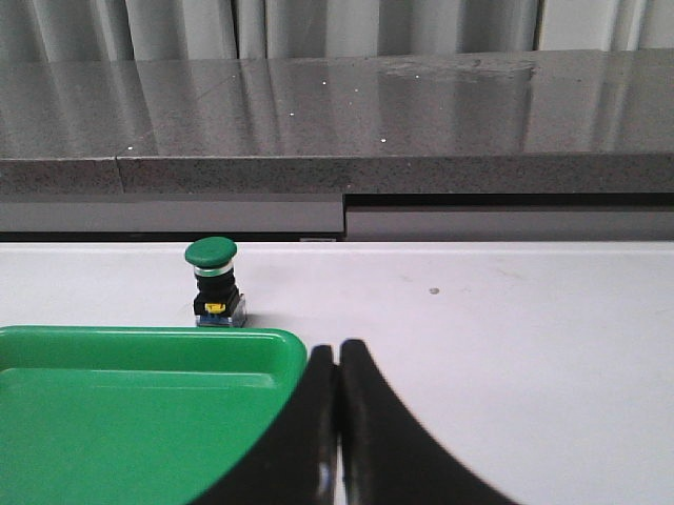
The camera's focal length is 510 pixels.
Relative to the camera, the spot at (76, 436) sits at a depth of 332 mm.
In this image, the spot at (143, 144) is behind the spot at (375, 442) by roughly 473 mm.
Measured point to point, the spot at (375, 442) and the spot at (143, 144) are 536 mm apart.
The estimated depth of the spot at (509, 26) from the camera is 992 mm.
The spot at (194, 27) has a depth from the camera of 1075 mm.
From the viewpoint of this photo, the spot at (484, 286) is 462 mm away.
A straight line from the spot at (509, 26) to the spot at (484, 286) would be 722 mm long.
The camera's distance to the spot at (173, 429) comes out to 334 mm.
